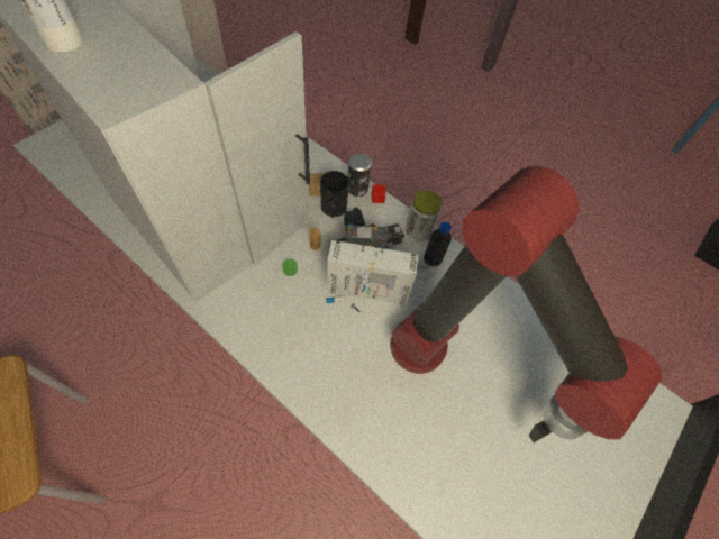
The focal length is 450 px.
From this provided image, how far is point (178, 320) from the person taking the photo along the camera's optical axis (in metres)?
1.95

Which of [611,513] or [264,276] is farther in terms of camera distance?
[264,276]

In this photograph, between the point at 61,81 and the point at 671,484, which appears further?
the point at 671,484

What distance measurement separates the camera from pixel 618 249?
7.571 feet

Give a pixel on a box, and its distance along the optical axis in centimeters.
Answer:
(371, 272), 107.4 centimeters

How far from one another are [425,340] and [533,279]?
1.334 ft

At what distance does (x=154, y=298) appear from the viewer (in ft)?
6.56

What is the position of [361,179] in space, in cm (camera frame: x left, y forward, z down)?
(-0.5, 129.7, -25.9)

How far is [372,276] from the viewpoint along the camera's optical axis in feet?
3.58

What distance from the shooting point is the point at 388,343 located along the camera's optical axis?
1.14 m

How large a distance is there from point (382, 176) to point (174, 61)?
175.1 centimetres

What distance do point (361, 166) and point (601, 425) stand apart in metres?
0.87

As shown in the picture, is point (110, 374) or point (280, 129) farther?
point (110, 374)

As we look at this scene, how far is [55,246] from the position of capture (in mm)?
2098

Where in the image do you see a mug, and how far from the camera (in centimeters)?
(331, 198), 123.9 centimeters

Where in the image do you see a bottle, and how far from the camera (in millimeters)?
[438, 245], 1171 millimeters

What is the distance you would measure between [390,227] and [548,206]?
71.6cm

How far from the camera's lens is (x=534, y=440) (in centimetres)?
89.8

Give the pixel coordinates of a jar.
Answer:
(422, 215)

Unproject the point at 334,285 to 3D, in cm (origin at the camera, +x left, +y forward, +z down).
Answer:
(6.5, 115.8, 4.2)

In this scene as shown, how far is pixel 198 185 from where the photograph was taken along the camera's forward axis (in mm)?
883
